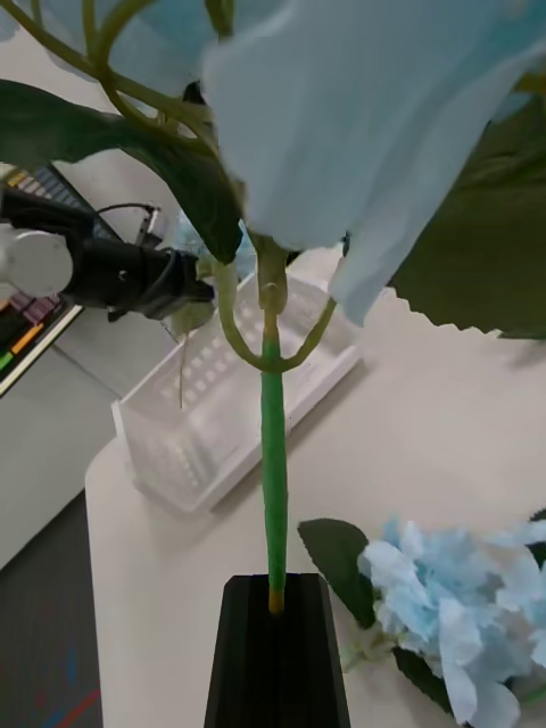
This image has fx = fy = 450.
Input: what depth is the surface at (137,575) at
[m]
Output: Its depth is about 0.62 m.
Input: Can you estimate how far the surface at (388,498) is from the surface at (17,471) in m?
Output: About 2.26 m, straight-line.
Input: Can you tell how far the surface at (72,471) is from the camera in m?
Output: The camera is 2.35 m from the surface at (72,471).
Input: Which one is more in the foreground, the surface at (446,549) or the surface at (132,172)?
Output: The surface at (446,549) is in front.
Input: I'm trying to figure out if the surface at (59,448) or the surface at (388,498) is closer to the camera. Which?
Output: The nearer one is the surface at (388,498).
